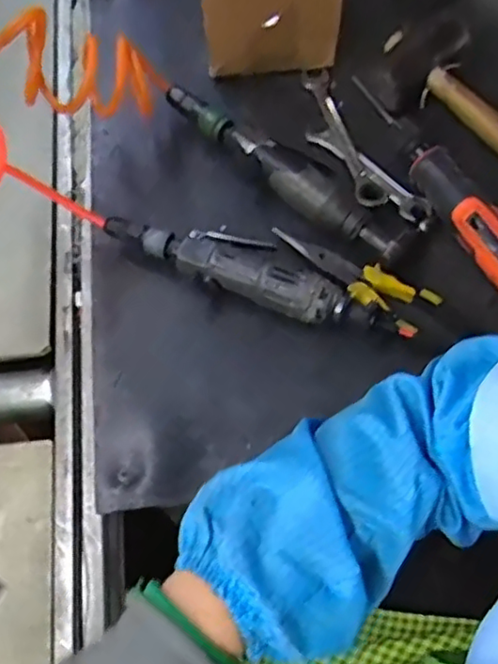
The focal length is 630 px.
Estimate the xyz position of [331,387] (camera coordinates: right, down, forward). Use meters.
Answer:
(0.069, 0.048, 0.521)

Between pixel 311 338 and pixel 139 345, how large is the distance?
153mm

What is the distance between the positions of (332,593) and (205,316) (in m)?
0.312

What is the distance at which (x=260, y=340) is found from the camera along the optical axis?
1.822 feet

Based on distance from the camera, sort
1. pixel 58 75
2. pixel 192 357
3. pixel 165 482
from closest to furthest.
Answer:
pixel 165 482
pixel 192 357
pixel 58 75

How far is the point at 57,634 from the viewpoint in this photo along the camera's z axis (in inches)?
18.37

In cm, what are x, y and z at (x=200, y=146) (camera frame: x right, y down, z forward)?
(-4.8, -18.0, 64.9)

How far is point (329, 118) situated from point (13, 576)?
526mm

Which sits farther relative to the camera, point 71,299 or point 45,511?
point 71,299

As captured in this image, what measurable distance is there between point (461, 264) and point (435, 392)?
25.3 cm

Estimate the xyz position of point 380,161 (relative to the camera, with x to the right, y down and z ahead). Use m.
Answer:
(0.126, -0.160, 0.626)

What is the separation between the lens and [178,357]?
1.818 ft

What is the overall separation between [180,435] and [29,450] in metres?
0.135

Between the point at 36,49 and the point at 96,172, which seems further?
the point at 96,172

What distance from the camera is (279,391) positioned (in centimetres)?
52.4

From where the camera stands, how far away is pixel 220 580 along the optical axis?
0.298m

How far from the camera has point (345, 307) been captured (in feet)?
1.775

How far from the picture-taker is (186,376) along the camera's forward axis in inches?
21.46

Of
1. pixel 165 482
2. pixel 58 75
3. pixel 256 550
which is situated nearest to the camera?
pixel 256 550

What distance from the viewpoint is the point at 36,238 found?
63.3cm

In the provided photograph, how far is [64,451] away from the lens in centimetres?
53.3

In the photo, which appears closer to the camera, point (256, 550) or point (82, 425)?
point (256, 550)

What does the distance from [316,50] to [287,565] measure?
0.555 meters
